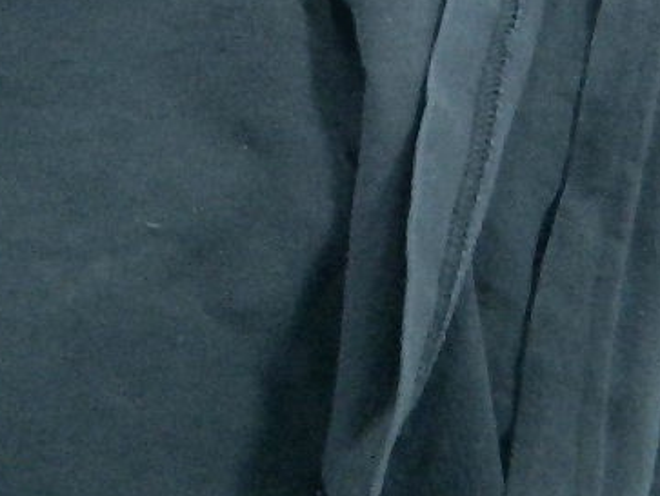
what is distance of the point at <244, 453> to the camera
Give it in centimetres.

19.2

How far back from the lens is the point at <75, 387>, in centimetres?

18.7

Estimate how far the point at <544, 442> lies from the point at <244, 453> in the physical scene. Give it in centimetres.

7.3

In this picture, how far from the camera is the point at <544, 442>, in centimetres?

20.7

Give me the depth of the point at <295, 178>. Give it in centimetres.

20.5

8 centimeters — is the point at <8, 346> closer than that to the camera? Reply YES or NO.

NO

